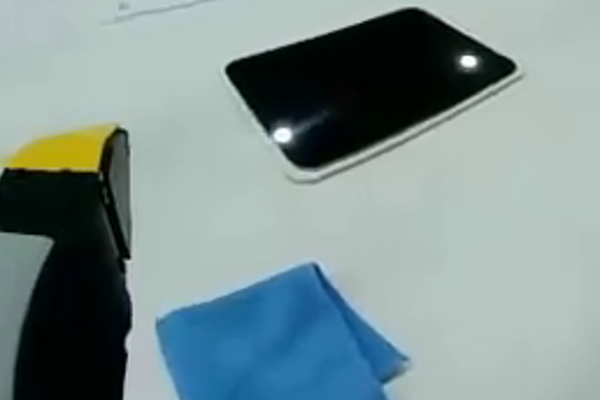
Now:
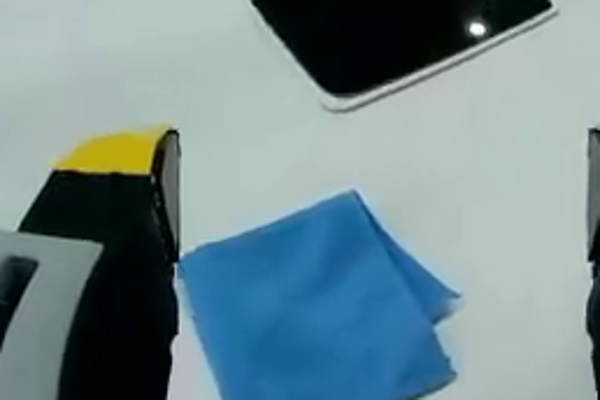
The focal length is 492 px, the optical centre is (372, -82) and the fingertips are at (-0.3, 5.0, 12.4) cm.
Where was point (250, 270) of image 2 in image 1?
[220, 332]
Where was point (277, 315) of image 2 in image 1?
[245, 371]
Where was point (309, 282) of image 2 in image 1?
[272, 343]
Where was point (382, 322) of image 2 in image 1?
[336, 383]
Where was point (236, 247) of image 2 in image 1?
[207, 312]
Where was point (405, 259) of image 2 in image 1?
[360, 325]
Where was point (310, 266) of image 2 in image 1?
[273, 329]
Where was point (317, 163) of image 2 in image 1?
[281, 235]
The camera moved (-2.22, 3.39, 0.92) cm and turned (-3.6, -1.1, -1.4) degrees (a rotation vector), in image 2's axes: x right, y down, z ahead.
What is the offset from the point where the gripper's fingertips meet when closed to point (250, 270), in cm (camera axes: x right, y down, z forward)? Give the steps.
Match in image 1: (220, 332)
Lens distortion: too large to triangulate
Depth by eye ≈ 17.1 cm
Right of the camera ≈ -5.4 cm
Down from the camera ≈ 15.5 cm
Offset = (right, down, depth) − fingertips = (-5.4, 15.5, 17.1) − (-0.3, 5.0, 12.4) = (-5.1, 10.5, 4.7) cm
If I closed now, would that point be between the fingertips? no
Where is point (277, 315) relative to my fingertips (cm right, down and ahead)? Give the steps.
Match in image 1: (245, 371)
Lens distortion: too large to triangulate
Depth by eye ≈ 15.3 cm
Right of the camera ≈ -3.9 cm
Down from the camera ≈ 16.5 cm
Offset = (right, down, depth) − fingertips = (-3.9, 16.5, 15.3) − (-0.3, 5.0, 12.4) = (-3.6, 11.5, 2.9) cm
If I closed now, would that point be between the fingertips? no
